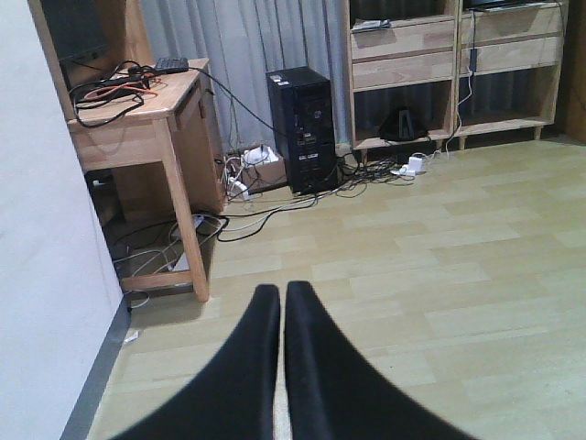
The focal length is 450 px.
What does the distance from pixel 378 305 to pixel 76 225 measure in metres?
0.94

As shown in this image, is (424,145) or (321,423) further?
(424,145)

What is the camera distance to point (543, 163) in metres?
2.45

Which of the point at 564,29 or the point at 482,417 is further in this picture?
the point at 564,29

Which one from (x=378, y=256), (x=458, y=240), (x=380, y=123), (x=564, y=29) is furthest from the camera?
(x=380, y=123)

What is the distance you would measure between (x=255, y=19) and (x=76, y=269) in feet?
6.63

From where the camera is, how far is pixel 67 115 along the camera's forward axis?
1.38m

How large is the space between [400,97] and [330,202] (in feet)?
3.39

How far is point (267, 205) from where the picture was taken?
238.5 centimetres

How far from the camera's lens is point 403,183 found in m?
2.43

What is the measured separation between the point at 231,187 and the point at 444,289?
132.5 centimetres

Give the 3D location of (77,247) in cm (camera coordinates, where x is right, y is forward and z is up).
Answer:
(-58.1, 129.0, -12.7)

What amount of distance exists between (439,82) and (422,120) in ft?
0.97

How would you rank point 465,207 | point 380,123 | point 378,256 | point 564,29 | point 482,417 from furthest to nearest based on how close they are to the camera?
1. point 380,123
2. point 564,29
3. point 465,207
4. point 378,256
5. point 482,417

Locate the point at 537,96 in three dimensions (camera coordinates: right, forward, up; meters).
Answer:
(1.557, 2.798, 0.647)

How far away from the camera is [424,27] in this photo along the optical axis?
95.46 inches

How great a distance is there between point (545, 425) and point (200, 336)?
0.96 meters

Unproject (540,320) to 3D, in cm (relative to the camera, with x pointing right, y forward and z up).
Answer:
(79.6, 141.3, -36.5)

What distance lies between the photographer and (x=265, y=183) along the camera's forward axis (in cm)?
254.5

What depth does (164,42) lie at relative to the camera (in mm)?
2771

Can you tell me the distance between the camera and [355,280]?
1.58 m

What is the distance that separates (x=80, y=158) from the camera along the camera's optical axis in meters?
1.45
